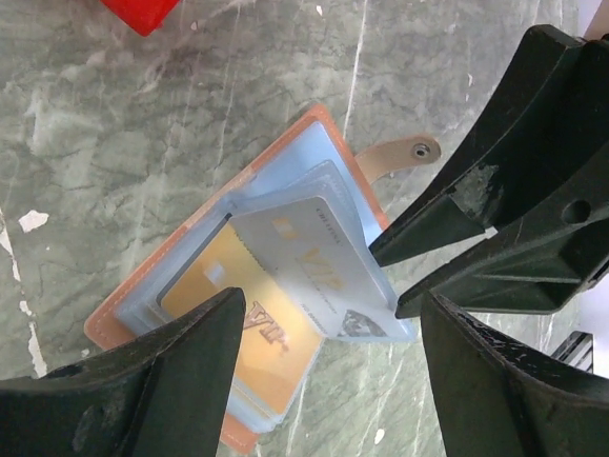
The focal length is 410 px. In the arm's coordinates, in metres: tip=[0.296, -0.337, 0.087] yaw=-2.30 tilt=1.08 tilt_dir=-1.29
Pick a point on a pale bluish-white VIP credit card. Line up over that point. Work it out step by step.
Pale bluish-white VIP credit card: pixel (328, 272)
Spot straight below the gripper: (250, 287)
Error right in the picture ≈ 0.019 m
Error up in the picture ≈ 0.007 m
Picture right, in the arm's axes = (cos(yaw), sin(yaw)) = (cos(-2.30), sin(-2.30)) = (-0.666, -0.746)
Picture up, in the arm's axes = (-sin(yaw), cos(yaw)) = (0.746, -0.666)
Move = error right * picture right + error up * picture up = 0.019 * (-0.666, -0.746) + 0.007 * (0.746, -0.666) = (-0.007, -0.019) m
Target = tip + move = (0.296, -0.337) + (-0.007, -0.019) = (0.289, -0.356) m
Distance to move = sqrt((-0.007)^2 + (-0.019)^2) = 0.02025 m
Already lined up (within 0.02 m)? 0.02025 >= 0.02, so no
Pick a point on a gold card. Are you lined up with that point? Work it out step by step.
Gold card: pixel (281, 343)
Spot straight below the gripper: (250, 287)
Error right in the picture ≈ 0.017 m
Error up in the picture ≈ -0.029 m
Picture right, in the arm's axes = (cos(yaw), sin(yaw)) = (cos(-2.30), sin(-2.30)) = (-0.666, -0.746)
Picture up, in the arm's axes = (-sin(yaw), cos(yaw)) = (0.746, -0.666)
Move = error right * picture right + error up * picture up = 0.017 * (-0.666, -0.746) + (-0.029) * (0.746, -0.666) = (-0.033, 0.007) m
Target = tip + move = (0.296, -0.337) + (-0.033, 0.007) = (0.263, -0.330) m
Distance to move = sqrt((-0.033)^2 + 0.007^2) = 0.034 m
Lined up (within 0.02 m)? 0.034 >= 0.02, so no
